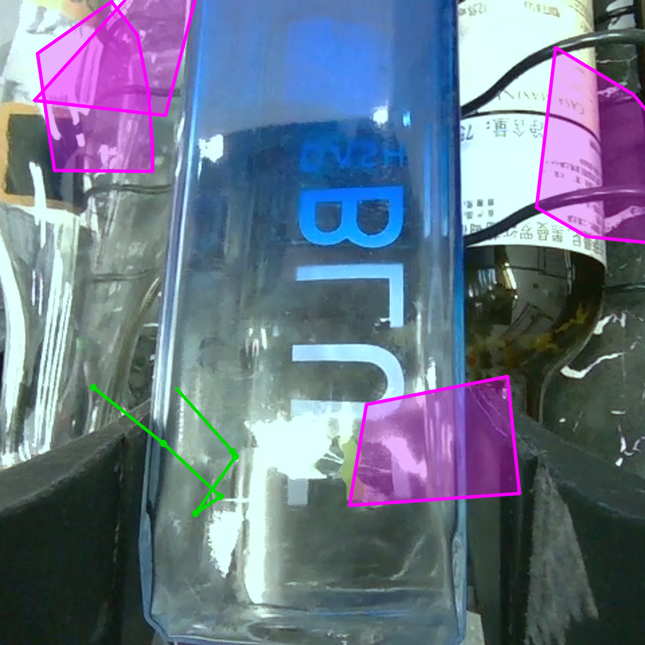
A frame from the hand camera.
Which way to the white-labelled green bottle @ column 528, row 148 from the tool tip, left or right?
Right.
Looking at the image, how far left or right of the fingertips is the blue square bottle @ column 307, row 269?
Left 2 millimeters.
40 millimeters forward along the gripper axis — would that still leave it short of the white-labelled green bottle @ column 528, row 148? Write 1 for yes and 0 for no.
1
